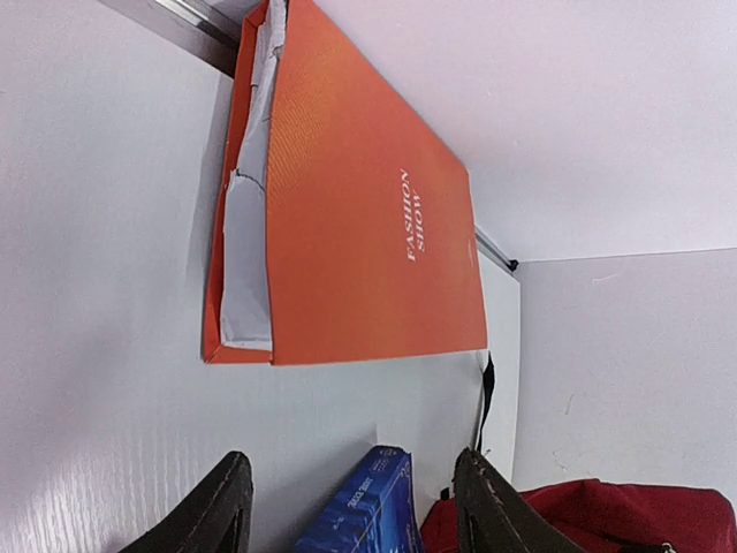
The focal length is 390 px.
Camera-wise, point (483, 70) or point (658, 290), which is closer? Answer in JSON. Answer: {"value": "point (483, 70)"}
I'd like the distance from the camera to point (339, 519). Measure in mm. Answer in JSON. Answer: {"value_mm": 171}
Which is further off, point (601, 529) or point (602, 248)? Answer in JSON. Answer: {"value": "point (602, 248)"}
